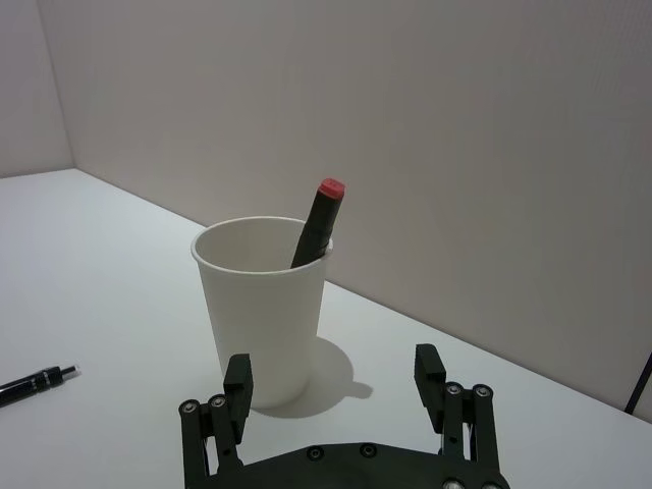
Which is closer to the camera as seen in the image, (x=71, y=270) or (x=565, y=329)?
(x=565, y=329)

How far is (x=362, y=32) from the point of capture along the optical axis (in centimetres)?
31.0

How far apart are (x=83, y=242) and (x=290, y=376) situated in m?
0.373

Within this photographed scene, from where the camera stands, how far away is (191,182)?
556mm

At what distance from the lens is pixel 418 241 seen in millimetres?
339

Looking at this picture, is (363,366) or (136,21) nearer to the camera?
(363,366)

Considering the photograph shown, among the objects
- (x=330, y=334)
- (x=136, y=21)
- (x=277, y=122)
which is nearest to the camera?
(x=330, y=334)

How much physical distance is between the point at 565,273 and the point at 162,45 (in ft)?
1.667

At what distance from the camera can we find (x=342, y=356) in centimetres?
31.7

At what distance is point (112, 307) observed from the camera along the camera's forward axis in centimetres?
37.5

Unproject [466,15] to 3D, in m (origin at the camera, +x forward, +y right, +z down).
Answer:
(0.255, 0.091, -0.147)

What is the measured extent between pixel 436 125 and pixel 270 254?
15.3 centimetres

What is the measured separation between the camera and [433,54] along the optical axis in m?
0.277

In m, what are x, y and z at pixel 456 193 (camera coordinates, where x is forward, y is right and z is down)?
(0.299, 0.100, -0.039)

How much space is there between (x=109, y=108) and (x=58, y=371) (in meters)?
0.494

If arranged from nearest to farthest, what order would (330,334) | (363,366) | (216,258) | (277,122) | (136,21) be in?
1. (216,258)
2. (363,366)
3. (330,334)
4. (277,122)
5. (136,21)

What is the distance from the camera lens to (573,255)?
257 mm

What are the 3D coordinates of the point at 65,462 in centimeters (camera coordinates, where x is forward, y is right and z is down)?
(23.2, -15.0, 12.7)

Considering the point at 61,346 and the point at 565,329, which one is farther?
the point at 61,346

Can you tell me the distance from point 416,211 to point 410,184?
0.073ft

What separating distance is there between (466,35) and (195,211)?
1.389 feet

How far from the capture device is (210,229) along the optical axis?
0.862ft

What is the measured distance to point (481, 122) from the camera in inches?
10.62
